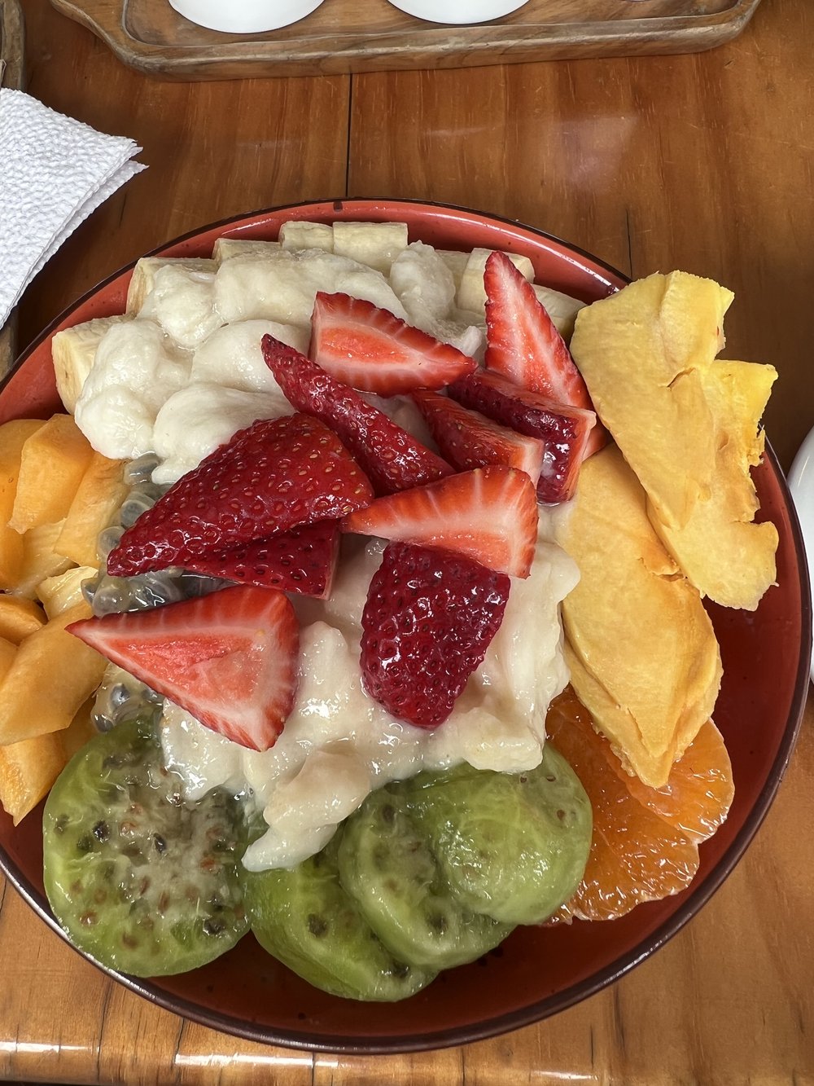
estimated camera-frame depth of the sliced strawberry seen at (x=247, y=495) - 249 mm
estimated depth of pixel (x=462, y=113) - 406 mm
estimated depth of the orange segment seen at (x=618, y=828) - 269 mm
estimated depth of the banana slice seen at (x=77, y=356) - 307 mm
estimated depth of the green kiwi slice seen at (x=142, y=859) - 252 mm
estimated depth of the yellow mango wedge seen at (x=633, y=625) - 278 mm
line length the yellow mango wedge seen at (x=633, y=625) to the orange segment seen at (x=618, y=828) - 50 mm
